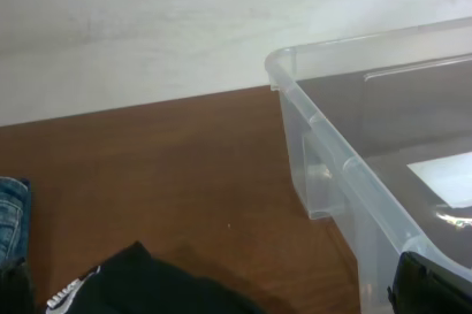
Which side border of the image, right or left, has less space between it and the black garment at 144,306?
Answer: left
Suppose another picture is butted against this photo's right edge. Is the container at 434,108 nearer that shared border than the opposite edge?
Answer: yes
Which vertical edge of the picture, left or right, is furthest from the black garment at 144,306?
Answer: right
